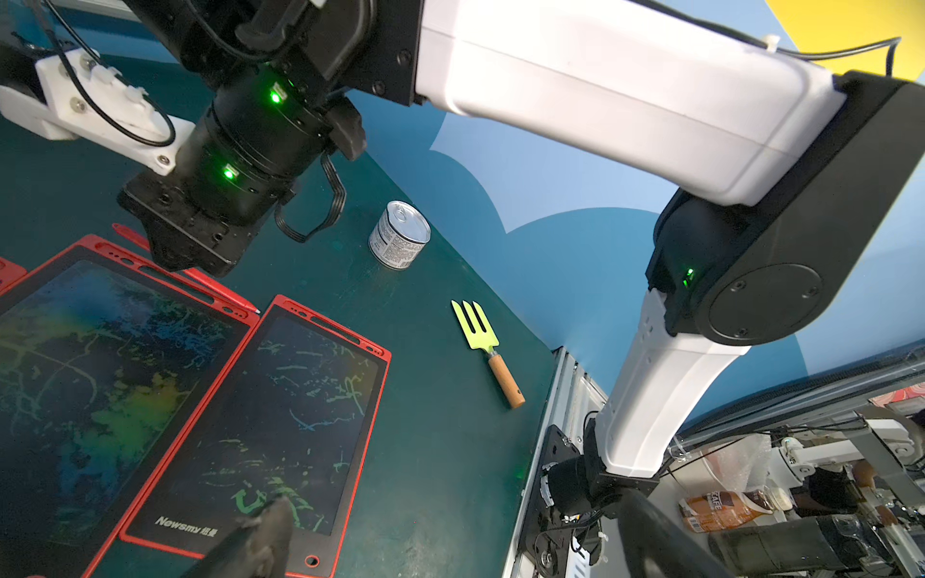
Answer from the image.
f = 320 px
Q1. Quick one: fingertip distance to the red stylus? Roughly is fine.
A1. I'd put it at 15 inches.

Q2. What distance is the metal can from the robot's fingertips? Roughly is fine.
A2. Estimated at 15 inches.

